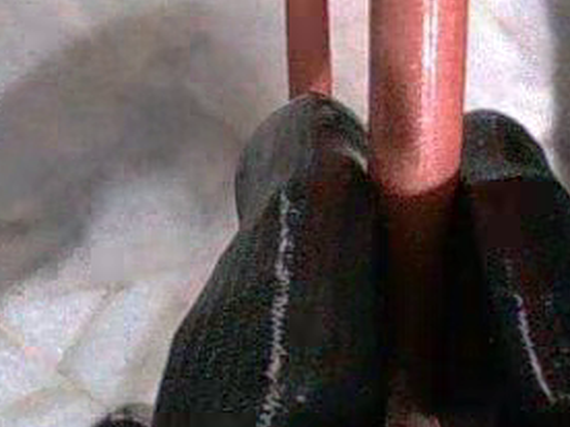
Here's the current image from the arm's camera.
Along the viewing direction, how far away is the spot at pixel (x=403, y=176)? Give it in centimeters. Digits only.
7.5
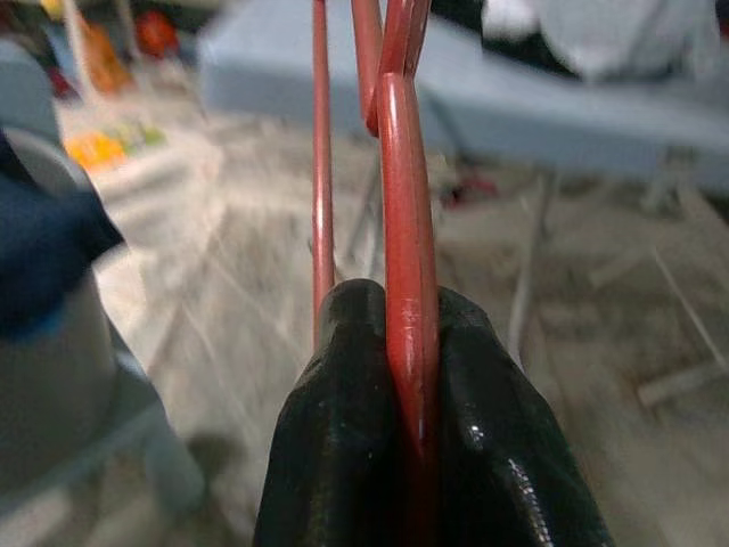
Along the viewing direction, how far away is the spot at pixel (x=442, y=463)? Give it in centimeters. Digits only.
6.1
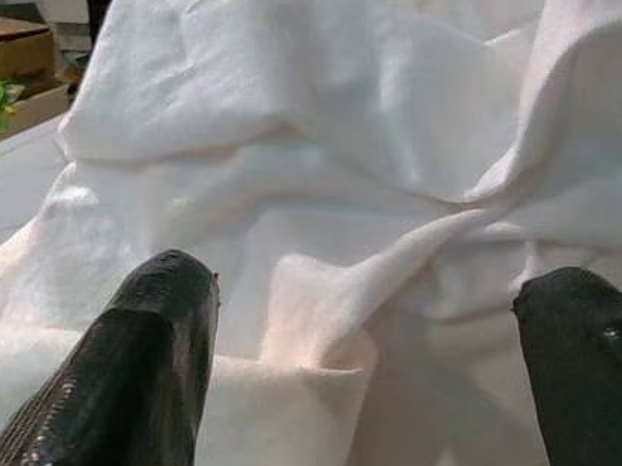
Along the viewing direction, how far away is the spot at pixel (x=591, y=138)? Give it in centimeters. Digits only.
13.5
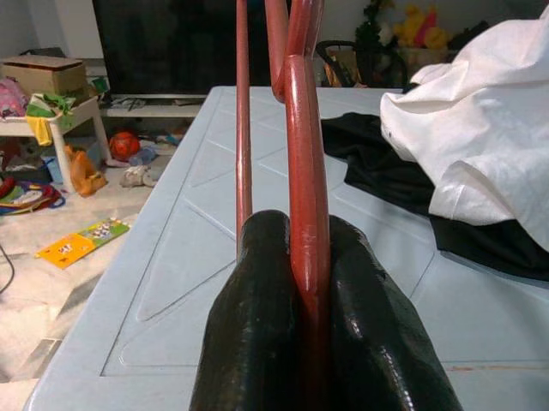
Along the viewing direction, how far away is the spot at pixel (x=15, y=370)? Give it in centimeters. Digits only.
94.2
